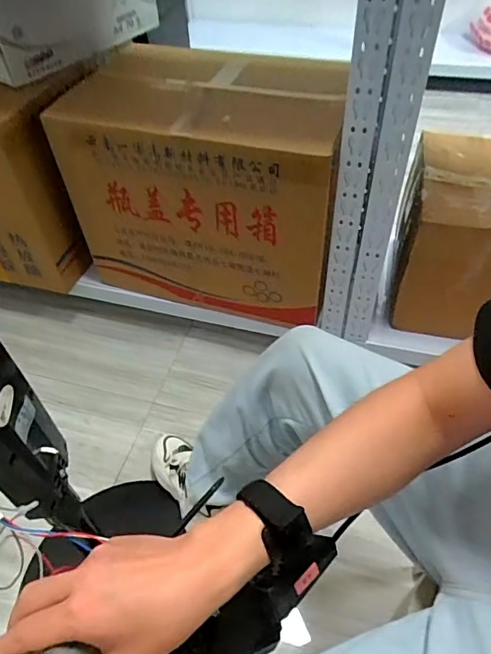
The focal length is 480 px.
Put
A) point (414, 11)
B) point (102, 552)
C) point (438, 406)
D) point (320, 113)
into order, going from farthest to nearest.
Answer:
point (320, 113) > point (414, 11) > point (438, 406) > point (102, 552)

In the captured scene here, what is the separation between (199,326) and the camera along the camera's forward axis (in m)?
1.328

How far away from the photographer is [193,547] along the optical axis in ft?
1.099

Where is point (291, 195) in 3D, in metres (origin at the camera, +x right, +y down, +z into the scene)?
(0.082, -0.236, 0.864)

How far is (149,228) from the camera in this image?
3.564ft

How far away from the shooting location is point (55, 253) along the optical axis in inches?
49.56

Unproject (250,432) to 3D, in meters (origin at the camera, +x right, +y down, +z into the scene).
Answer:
(0.007, 0.158, 0.721)

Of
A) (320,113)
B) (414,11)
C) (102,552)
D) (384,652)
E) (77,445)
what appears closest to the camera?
(102,552)

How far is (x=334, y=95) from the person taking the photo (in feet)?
2.869

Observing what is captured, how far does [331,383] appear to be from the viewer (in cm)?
57.8

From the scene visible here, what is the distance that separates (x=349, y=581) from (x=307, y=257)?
0.627 meters

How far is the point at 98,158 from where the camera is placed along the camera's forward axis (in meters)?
0.978

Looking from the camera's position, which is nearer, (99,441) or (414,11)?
(414,11)

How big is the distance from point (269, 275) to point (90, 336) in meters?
0.624

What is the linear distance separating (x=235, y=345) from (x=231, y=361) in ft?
0.181

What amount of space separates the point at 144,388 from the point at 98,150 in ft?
1.931

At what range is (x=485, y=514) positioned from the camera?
440 millimetres

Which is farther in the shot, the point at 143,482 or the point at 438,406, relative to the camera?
the point at 143,482

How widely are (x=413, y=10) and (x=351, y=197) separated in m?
0.299

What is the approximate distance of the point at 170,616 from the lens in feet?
1.008

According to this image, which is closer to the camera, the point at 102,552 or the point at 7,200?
the point at 102,552

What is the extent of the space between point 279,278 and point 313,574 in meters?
0.738

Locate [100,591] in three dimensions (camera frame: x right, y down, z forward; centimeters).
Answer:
(-9.2, 16.7, 30.4)
